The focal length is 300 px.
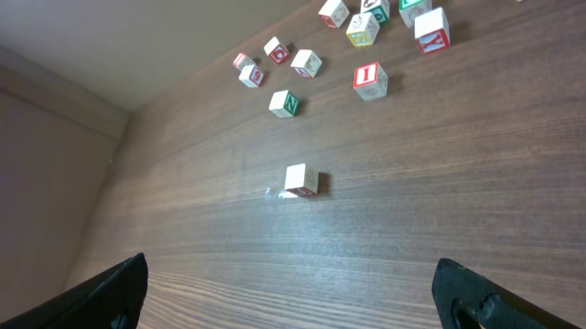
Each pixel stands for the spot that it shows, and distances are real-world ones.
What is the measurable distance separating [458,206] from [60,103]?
3.492 ft

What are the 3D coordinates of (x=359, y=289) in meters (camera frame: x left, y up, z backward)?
(-0.068, -0.124, -0.291)

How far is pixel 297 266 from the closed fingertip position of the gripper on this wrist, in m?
0.267

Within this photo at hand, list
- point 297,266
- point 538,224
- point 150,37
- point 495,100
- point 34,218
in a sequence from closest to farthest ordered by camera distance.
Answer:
point 538,224 → point 495,100 → point 297,266 → point 150,37 → point 34,218

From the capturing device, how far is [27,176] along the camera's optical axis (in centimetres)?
80.2

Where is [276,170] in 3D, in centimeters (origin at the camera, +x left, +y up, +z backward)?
(2.0, -1.0, -43.5)

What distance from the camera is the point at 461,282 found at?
80 millimetres

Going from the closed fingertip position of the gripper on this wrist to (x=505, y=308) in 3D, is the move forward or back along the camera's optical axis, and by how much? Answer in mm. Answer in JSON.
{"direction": "back", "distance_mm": 31}

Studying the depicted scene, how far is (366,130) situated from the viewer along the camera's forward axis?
14.13 inches

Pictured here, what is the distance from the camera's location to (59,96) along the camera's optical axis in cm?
88.3

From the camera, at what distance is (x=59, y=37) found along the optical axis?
0.735m

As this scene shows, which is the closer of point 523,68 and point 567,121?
point 567,121

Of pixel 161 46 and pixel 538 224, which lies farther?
pixel 161 46

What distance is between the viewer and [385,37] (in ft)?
1.309

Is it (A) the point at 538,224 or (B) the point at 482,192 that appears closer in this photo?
(A) the point at 538,224

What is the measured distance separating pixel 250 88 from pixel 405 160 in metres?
0.356

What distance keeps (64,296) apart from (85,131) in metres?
1.041

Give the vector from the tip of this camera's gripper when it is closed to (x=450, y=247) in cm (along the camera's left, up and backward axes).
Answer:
(-13.9, -3.8, -16.1)

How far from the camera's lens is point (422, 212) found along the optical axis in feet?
0.922

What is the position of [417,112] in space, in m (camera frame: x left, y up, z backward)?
(-0.140, 0.056, -0.325)

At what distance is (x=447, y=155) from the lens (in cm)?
28.7

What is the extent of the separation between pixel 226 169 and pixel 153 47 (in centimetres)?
43.0

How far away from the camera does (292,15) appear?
578 mm

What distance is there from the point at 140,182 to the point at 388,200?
0.639 meters

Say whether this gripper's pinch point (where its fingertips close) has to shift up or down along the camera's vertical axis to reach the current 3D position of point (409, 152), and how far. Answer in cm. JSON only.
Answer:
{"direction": "up", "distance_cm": 4.7}

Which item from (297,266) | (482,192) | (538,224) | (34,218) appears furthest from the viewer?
(34,218)

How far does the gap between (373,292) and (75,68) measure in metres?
0.974
